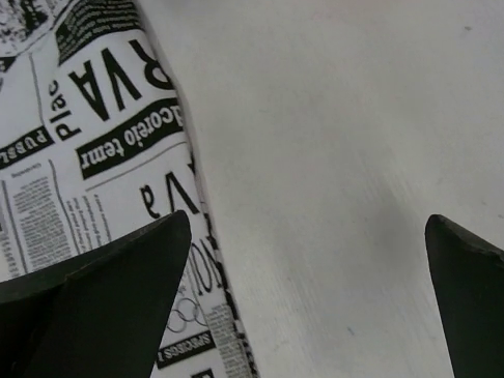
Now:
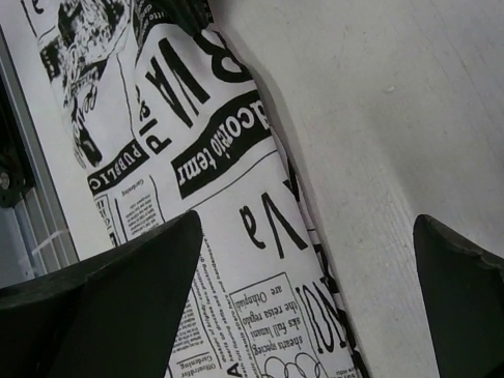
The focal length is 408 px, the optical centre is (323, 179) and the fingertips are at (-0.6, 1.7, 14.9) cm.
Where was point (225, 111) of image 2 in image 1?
[150, 108]
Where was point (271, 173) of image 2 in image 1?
[178, 158]
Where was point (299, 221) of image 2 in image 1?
[195, 194]
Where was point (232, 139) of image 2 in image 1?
[153, 129]
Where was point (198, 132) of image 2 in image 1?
[114, 125]
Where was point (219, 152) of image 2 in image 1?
[131, 142]
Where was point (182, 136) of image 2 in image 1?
[93, 127]
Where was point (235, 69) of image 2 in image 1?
[163, 79]
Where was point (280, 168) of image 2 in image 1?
[187, 154]
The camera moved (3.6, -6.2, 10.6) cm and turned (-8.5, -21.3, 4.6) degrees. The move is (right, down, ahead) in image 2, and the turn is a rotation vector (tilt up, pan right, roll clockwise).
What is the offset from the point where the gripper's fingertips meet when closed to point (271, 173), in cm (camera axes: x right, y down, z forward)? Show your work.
Match in image 1: (178, 158)
Lens distortion: small
With the camera's turn undone = (178, 158) rotated by (8.5, 21.3, -4.6) degrees = (331, 104)
Disparity in y = 104 - 173 = -69 px
Pixels from centre = 104 - 179 = -75 px
Depth = (focal length * move down - pixels from centre * move ahead) / disparity = (408 * (-6.2) - (-75) * 10.6) / (-69) = (-2529.6 - (-795)) / (-69) = -1734.6 / (-69) = 25.1 cm
Right of the camera = (x - centre x) * depth / focal length = (271 - 323) * 25.1 / 408 = -3.2 cm
Down from the camera = (y - centre y) * depth / focal length = (173 - 179) * 25.1 / 408 = -0.4 cm
Offset = (right, down, depth) - fingertips = (-3.2, -0.4, 25.1) - (-0.6, 1.7, 14.9) = (-2.6, -2.1, 10.2) cm
Between the fingers? no
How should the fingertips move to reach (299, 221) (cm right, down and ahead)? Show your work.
Match in image 1: (195, 194)
Lens distortion: small
With the camera's turn undone = (195, 194) rotated by (8.5, 21.3, -4.6) degrees = (350, 137)
Disparity in y = 137 - 221 = -84 px
Pixels from centre = 137 - 179 = -42 px
Depth = (focal length * move down - pixels from centre * move ahead) / disparity = (408 * (-6.2) - (-42) * 10.6) / (-84) = (-2529.6 - (-445.2)) / (-84) = -2084.4 / (-84) = 24.8 cm
Right of the camera = (x - centre x) * depth / focal length = (299 - 323) * 24.8 / 408 = -1.5 cm
Down from the camera = (y - centre y) * depth / focal length = (221 - 179) * 24.8 / 408 = 2.6 cm
Offset = (right, down, depth) - fingertips = (-1.5, 2.6, 24.8) - (-0.6, 1.7, 14.9) = (-0.9, 0.9, 9.9) cm
Between the fingers? no
